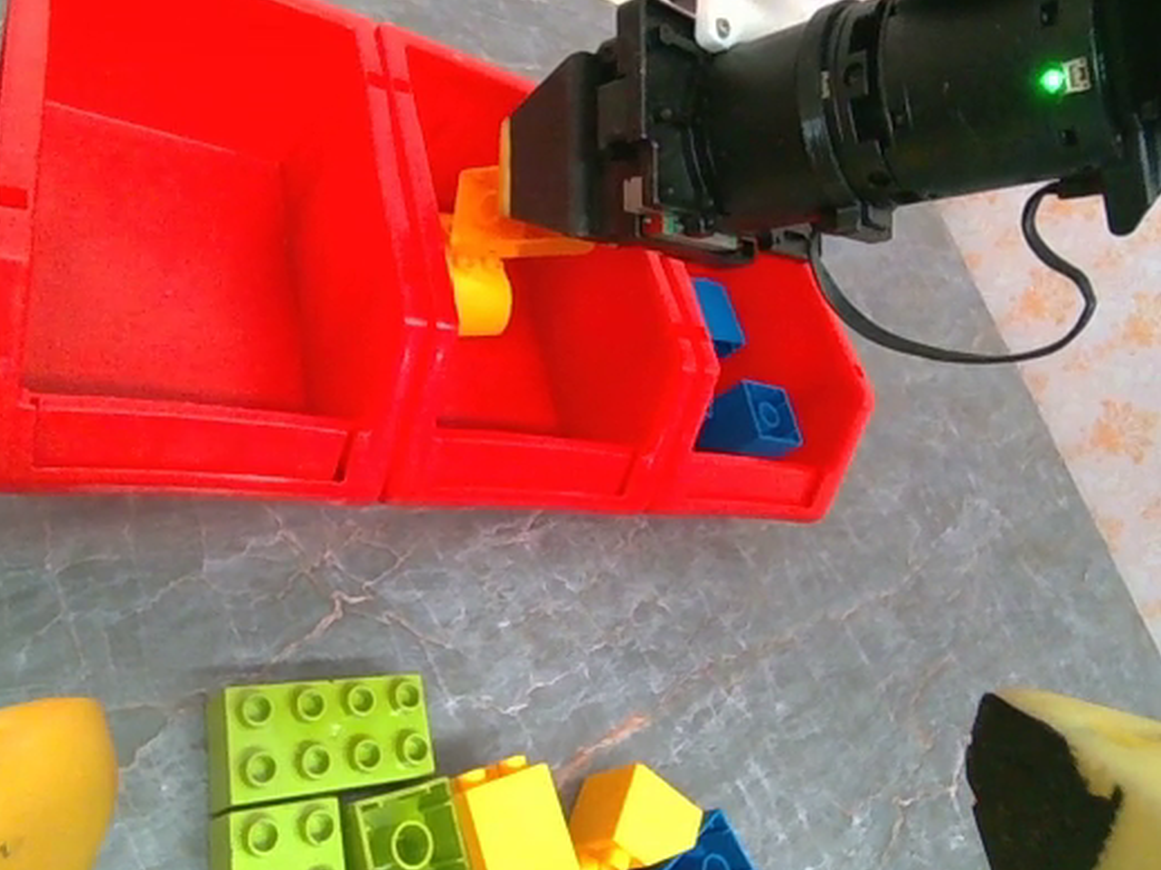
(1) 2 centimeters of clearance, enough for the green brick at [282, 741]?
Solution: no
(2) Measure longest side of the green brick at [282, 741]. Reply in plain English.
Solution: Estimated 6.5 centimeters.
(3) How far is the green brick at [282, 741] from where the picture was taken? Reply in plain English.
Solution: 25.0 centimeters.
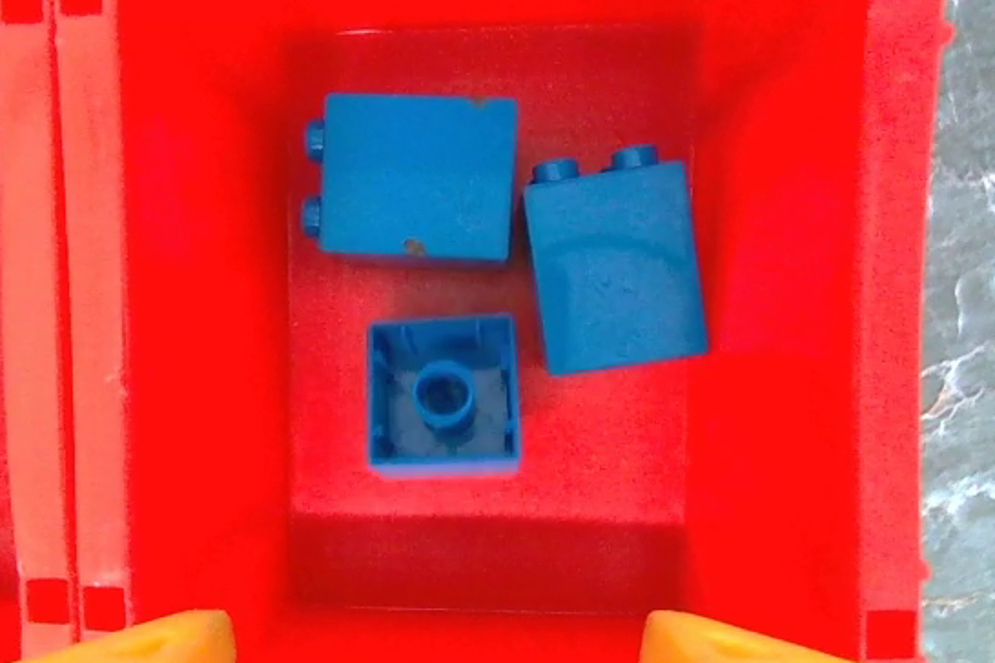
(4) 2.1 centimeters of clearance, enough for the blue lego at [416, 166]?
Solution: no
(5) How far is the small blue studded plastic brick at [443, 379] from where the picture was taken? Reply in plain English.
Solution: 15.5 centimeters.
